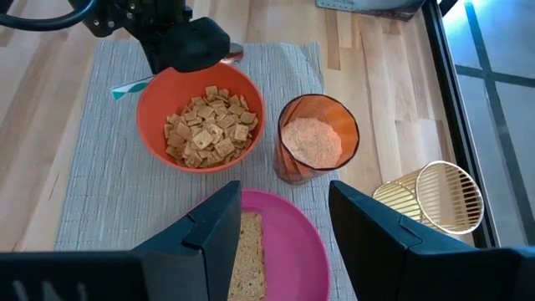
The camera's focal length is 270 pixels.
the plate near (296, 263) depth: 33.3 centimetres
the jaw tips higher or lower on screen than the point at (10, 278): Higher
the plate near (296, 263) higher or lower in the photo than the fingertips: Lower
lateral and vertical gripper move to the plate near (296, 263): Right: 2.6 centimetres, down: 19.2 centimetres
